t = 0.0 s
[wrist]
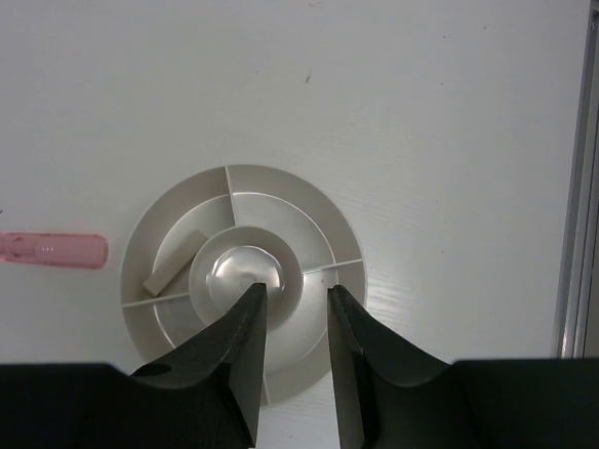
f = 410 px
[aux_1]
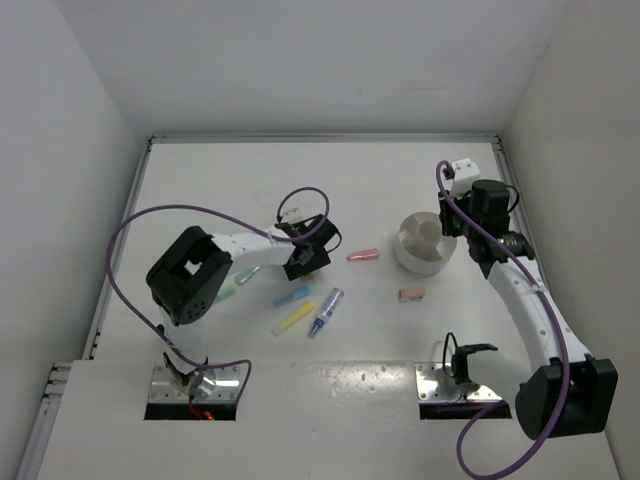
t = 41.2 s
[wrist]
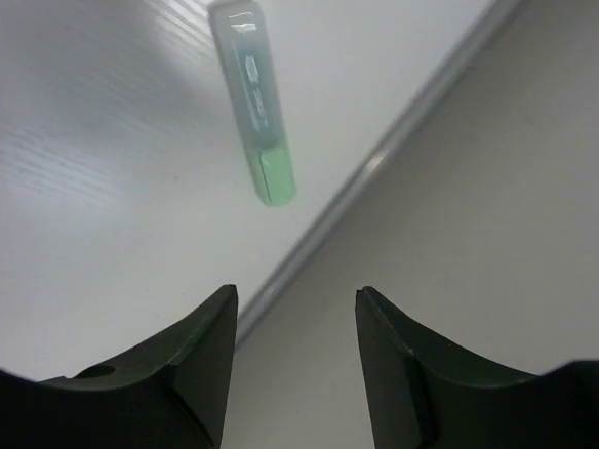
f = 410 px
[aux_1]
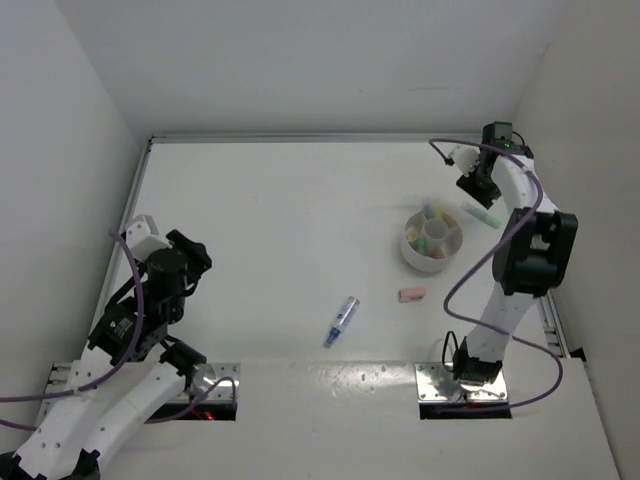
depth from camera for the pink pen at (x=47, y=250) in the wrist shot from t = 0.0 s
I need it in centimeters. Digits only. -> 30.8
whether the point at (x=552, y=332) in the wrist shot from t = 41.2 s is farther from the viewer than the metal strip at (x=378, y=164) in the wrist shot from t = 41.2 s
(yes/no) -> No
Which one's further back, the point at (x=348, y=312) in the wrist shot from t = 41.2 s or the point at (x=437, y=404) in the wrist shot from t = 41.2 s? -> point at (x=348, y=312) in the wrist shot from t = 41.2 s
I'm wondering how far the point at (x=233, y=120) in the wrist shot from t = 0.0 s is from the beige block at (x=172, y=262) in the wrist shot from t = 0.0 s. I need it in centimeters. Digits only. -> 15.1
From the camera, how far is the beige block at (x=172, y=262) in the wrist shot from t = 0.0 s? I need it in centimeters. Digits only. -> 25.6
